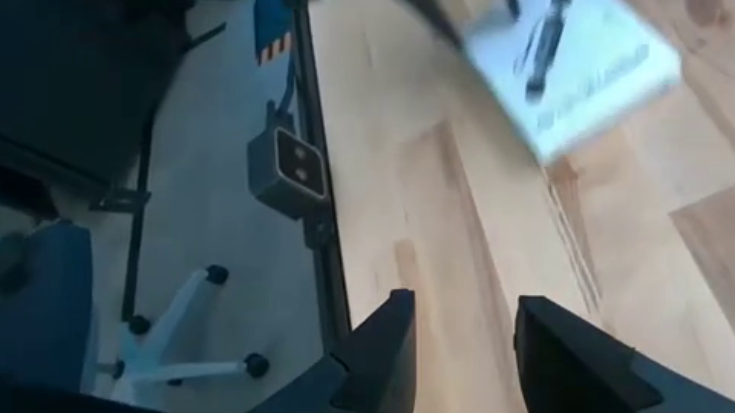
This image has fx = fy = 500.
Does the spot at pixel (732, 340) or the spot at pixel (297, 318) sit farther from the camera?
The spot at pixel (297, 318)
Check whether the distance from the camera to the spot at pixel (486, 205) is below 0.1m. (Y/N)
N
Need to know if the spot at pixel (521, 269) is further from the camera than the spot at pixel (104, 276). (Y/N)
N
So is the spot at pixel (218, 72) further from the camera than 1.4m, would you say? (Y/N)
Y
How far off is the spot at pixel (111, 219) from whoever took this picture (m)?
2.35m
